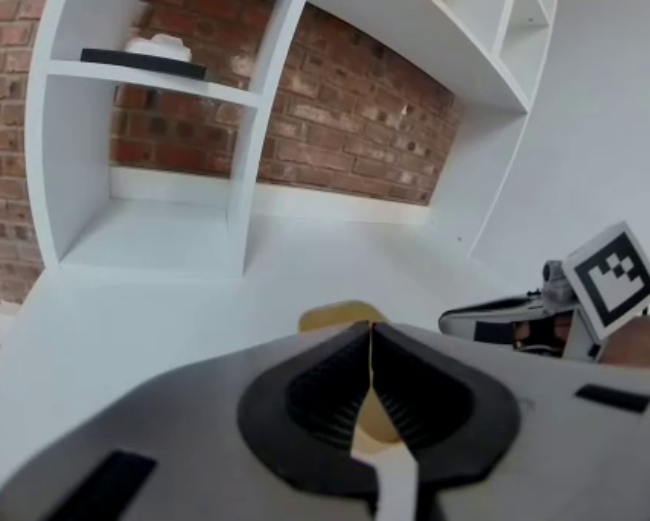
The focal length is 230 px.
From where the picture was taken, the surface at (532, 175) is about 48 centimeters away.
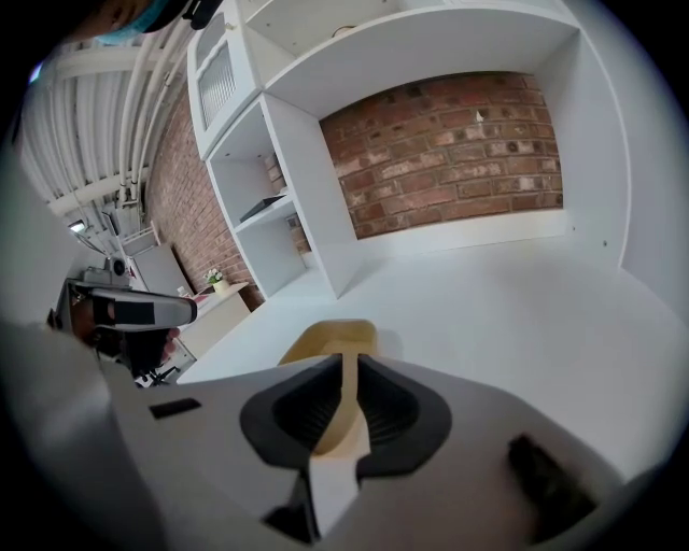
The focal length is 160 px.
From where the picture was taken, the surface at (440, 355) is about 18 centimeters away.
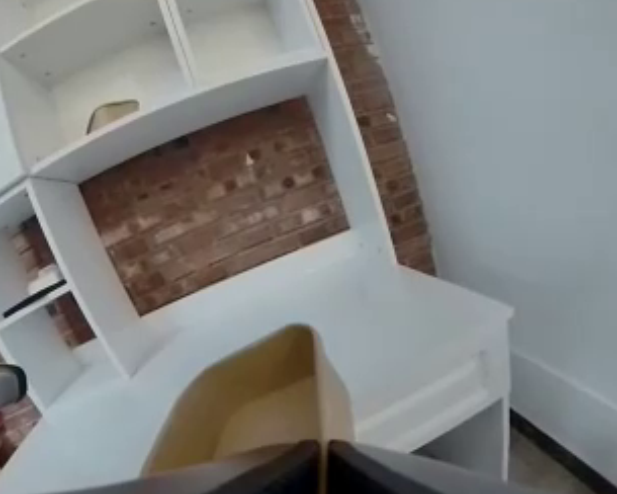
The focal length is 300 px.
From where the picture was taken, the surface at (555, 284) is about 62 centimeters away.
